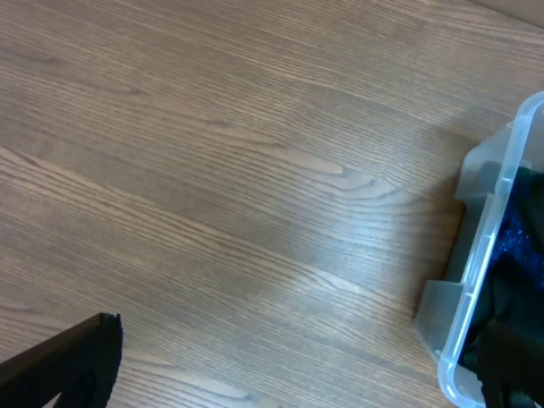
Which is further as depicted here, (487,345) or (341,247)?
(341,247)

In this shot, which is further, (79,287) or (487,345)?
(79,287)

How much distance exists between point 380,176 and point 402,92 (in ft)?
0.352

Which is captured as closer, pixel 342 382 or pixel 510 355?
pixel 510 355

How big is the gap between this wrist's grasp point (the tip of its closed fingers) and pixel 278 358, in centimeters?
36.0

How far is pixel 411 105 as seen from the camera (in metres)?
0.436

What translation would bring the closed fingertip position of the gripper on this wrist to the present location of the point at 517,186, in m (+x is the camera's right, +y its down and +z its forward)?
(0.219, -0.050, 0.225)

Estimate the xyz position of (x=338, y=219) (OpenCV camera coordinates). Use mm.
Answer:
(79, 18, 432)

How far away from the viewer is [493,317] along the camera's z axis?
31.8 cm

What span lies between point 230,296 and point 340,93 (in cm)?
27.5

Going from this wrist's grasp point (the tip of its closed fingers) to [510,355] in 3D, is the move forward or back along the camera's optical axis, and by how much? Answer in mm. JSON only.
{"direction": "back", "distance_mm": 19}

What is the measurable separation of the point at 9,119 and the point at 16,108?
16mm

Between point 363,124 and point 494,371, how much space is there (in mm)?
385

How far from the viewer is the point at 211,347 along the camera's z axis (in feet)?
1.412

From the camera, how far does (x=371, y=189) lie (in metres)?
0.432

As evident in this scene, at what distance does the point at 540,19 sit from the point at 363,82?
23.6 centimetres

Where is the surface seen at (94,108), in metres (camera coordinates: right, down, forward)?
(-0.213, -0.116, 0.459)

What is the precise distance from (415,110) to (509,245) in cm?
19.5

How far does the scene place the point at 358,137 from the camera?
437 mm

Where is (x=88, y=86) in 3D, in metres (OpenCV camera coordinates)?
(-0.221, -0.142, 0.462)

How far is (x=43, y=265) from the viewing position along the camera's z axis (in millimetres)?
449

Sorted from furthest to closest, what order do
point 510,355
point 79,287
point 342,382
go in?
point 79,287
point 342,382
point 510,355

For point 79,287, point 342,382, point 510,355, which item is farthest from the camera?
point 79,287

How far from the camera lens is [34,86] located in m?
0.466

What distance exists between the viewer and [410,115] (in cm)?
43.5

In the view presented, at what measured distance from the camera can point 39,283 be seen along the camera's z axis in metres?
0.448

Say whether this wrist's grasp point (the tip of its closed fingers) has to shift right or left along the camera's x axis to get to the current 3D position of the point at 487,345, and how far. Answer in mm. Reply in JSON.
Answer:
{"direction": "right", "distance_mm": 47}
